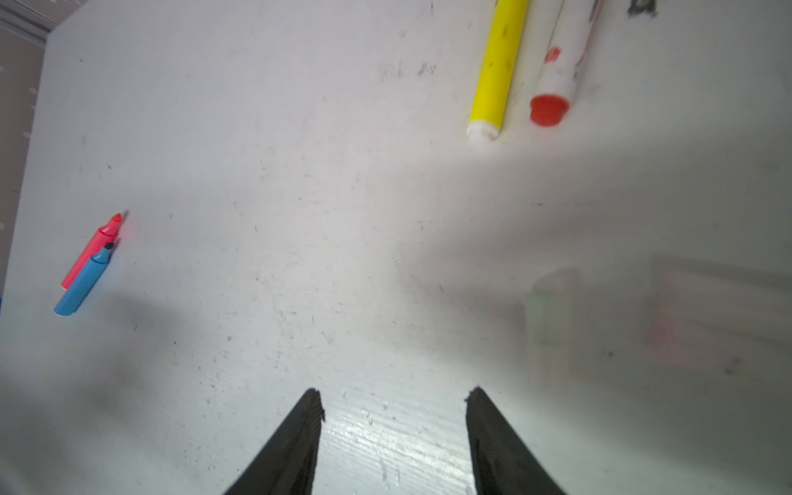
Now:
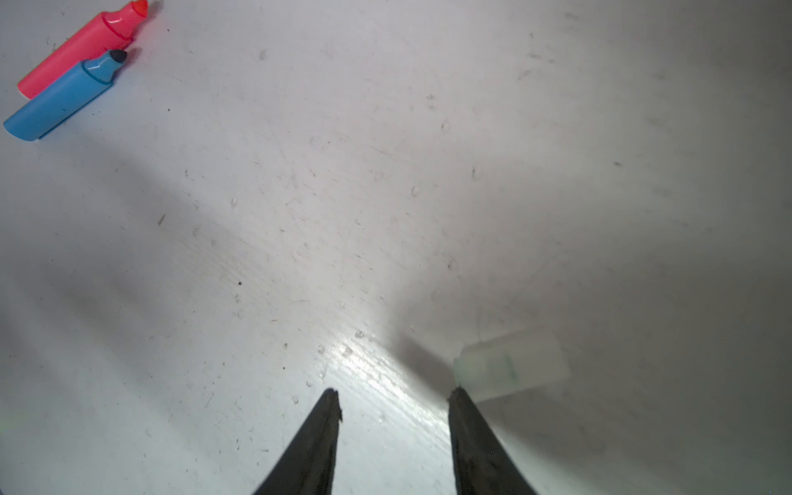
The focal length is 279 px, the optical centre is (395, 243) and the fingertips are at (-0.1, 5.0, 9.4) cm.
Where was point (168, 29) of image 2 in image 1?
[132, 222]
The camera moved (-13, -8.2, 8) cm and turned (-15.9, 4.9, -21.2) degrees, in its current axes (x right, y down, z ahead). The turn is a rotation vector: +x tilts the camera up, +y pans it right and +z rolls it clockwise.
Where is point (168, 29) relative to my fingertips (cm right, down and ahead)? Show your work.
In image 1: (132, 222)
Lens distortion: small
Corrected for the turn = (132, 222) rotated by (15.9, -4.9, 21.2) degrees = (93, 12)
Shift in x = 93 - 168 = -75 px
Pixels from centre = 93 - 395 = -302 px
Depth = (focal length · move right - pixels from centre · move ahead) / shift = (279 · (-13) - (-302) · 8) / (-75) = (-3627 - (-2416)) / (-75) = -1211 / (-75) = 16.1 cm
Right of the camera ≈ -13.2 cm
Down from the camera ≈ -11.6 cm
From the fingertips = (right, down, depth) - fingertips = (-13.2, -11.6, 16.1) - (-0.1, 5.0, 9.4) = (-13.1, -16.6, 6.7) cm
Would the fingertips close on that exact spot? no
